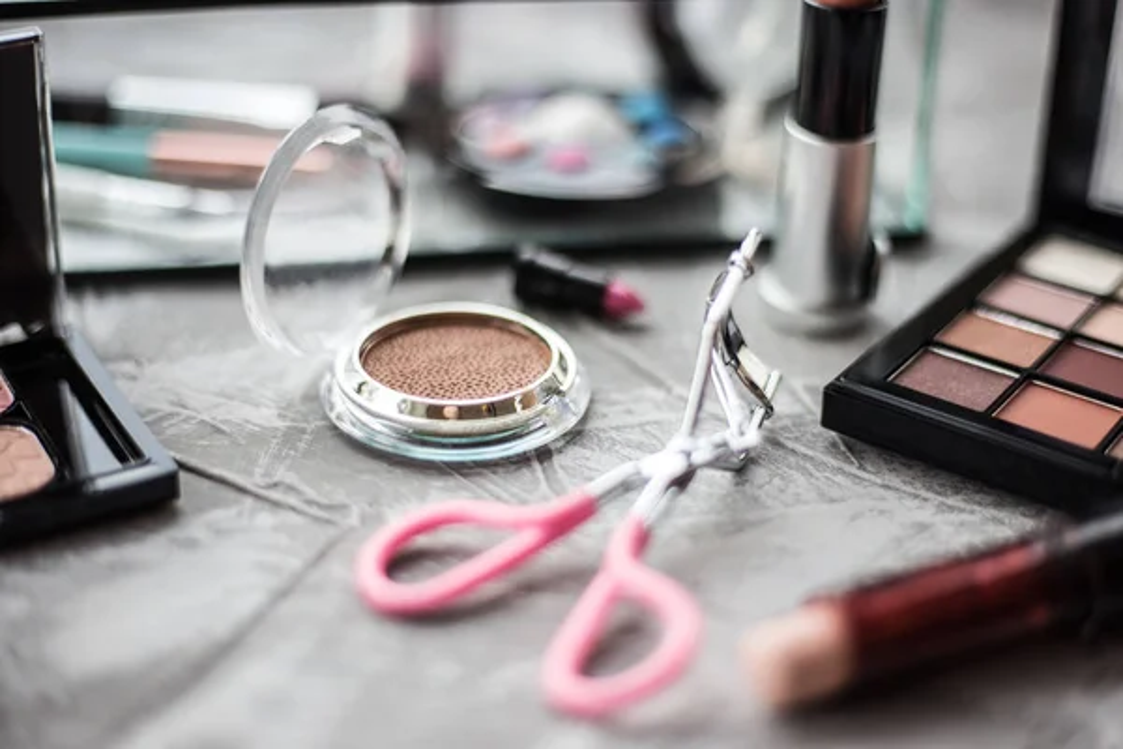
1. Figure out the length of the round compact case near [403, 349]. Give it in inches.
It comes to about 3.1 inches.
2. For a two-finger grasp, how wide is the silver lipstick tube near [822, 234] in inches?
Probably around 0.8 inches.
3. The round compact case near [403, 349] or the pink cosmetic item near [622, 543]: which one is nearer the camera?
The pink cosmetic item is closer.
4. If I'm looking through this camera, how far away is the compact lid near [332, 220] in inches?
The compact lid near [332, 220] sits about 20.8 inches away.
